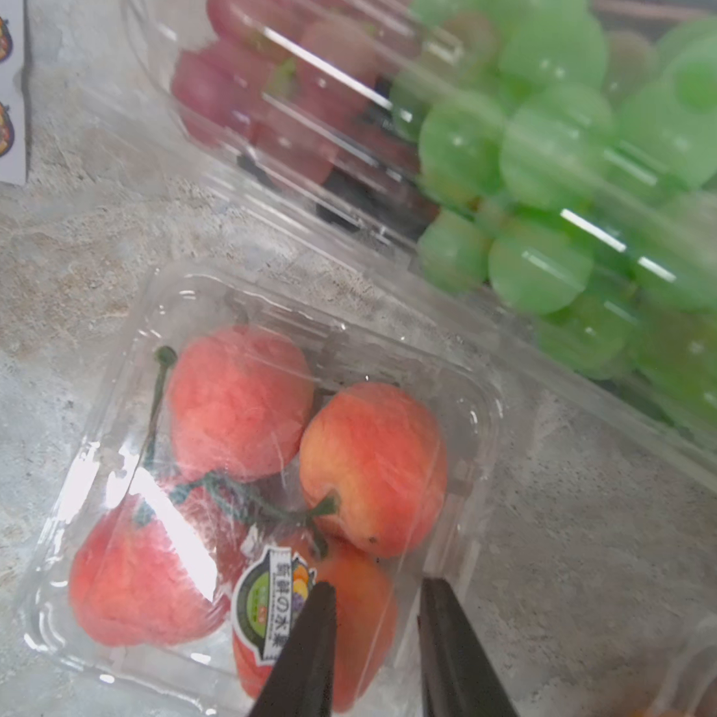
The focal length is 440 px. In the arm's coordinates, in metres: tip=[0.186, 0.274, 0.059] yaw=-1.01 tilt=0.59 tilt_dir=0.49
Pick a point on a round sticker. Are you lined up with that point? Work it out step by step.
Round sticker: at (273, 595)
Spot straight below the gripper: (375, 562)
Offset right in the image ≈ -0.026 m
Offset up in the image ≈ -0.004 m
Image right, in the arm's axes = (cos(yaw), sin(yaw)) = (cos(-1.01), sin(-1.01)) = (0.532, -0.847)
Image up, in the arm's axes = (-sin(yaw), cos(yaw)) = (0.847, 0.532)
Move = offset right × image right + offset up × image up = -0.026 × (0.532, -0.847) + (-0.004) × (0.847, 0.532) = (-0.017, 0.020) m
Goal = tip + move = (0.186, 0.274) + (-0.017, 0.020) = (0.169, 0.294) m
Length of the move = √((-0.017)² + 0.020²) = 0.026 m
Lined up (within 0.02 m)? 0.026 ≥ 0.02, so no
